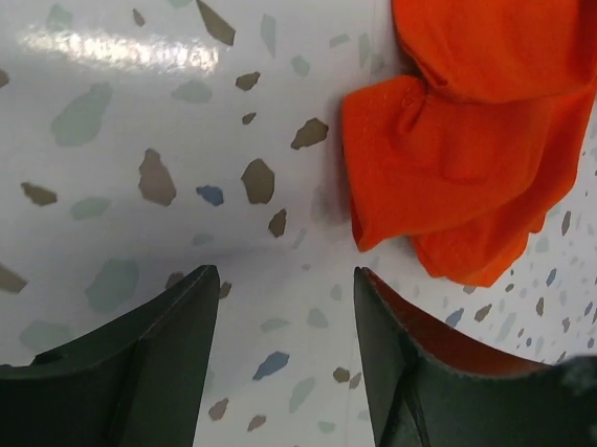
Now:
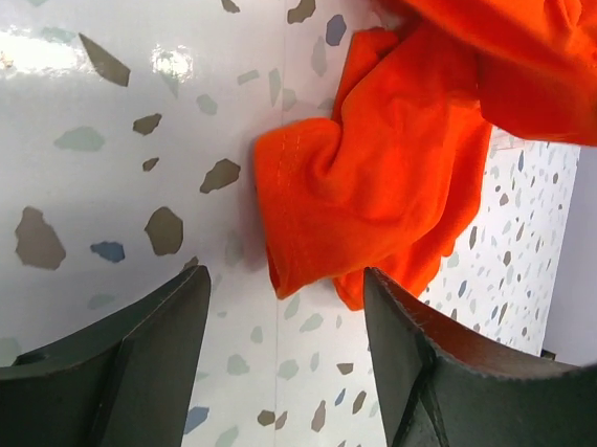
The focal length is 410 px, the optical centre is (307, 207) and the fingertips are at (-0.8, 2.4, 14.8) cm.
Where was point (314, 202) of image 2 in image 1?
[396, 159]
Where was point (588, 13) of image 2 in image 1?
out of view
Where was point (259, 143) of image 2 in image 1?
[347, 103]
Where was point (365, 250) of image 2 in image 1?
[445, 211]
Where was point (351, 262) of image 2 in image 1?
[431, 221]
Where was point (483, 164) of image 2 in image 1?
[581, 140]
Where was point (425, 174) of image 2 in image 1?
[513, 137]
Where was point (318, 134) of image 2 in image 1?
[404, 93]
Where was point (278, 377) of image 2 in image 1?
[354, 337]
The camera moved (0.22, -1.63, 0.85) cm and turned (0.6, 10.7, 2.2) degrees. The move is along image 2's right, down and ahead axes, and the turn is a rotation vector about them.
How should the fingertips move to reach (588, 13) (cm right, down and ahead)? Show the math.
Same point in image 1: out of view, so can't triangulate
Depth ≈ 25.6 cm
Right of the camera ≈ 17.8 cm
Down from the camera ≈ -12.3 cm
Offset = (right, down, depth) - fingertips = (17.8, -12.3, 25.6) - (-0.8, 2.4, 14.8) = (18.6, -14.7, 10.8) cm
Between the fingers? no
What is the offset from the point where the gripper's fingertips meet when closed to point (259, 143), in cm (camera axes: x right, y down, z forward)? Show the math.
Same point in image 1: (347, 103)
Lens distortion: small
Corrected for the turn = (347, 103) rotated by (-0.6, -10.7, -2.2) degrees = (266, 108)
Shift in y = 108 - 143 = -35 px
Pixels from centre = 108 - 207 = -99 px
Depth = (focal length * move down - pixels from centre * move ahead) / shift = (410 * (-1.63) - (-99) * 0.85) / (-35) = (-668.3 - (-84.15)) / (-35) = -584.15 / (-35) = 16.7 cm
Right of the camera = (x - centre x) * depth / focal length = (259 - 307) * 16.7 / 410 = -2.0 cm
Down from the camera = (y - centre y) * depth / focal length = (143 - 207) * 16.7 / 410 = -2.6 cm
Offset = (right, down, depth) - fingertips = (-2.0, -2.6, 16.7) - (-0.8, 2.4, 14.8) = (-1.2, -5.0, 1.9) cm
Between the fingers? no
